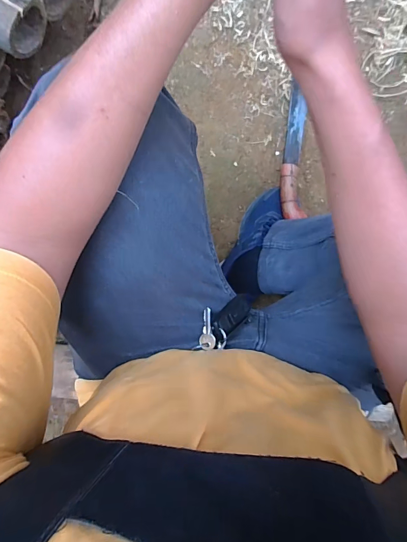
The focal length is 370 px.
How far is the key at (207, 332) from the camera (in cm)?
44.5
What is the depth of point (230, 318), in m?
0.46
